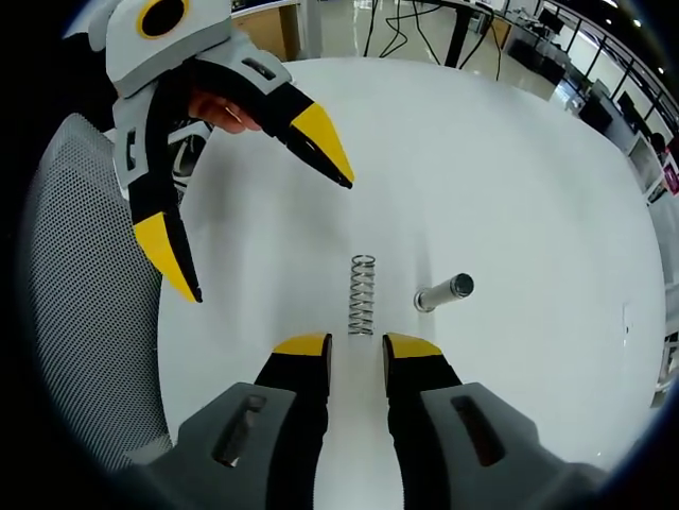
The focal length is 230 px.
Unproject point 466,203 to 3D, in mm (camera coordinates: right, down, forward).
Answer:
(109, -39, 184)

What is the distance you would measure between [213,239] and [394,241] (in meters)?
0.147

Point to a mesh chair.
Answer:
[74, 267]

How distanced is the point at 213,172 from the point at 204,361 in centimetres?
18.0

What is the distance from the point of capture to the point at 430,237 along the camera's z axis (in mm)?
169

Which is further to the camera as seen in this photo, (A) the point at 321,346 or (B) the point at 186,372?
(B) the point at 186,372

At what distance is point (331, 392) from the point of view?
0.401 feet

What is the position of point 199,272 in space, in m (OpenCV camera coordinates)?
(-0.119, 0.021, 0.153)

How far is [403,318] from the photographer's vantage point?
0.471ft

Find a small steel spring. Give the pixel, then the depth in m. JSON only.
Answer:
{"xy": [361, 294], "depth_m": 0.150}

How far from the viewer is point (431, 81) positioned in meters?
0.267

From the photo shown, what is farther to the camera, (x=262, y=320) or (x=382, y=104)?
(x=382, y=104)

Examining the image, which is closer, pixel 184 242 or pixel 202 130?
pixel 184 242

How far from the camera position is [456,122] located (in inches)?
9.06

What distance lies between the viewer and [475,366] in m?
0.127

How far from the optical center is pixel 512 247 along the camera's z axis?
16.7cm

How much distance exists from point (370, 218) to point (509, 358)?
0.535 feet

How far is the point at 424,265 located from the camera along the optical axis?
0.522ft

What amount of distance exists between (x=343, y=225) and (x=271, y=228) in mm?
57
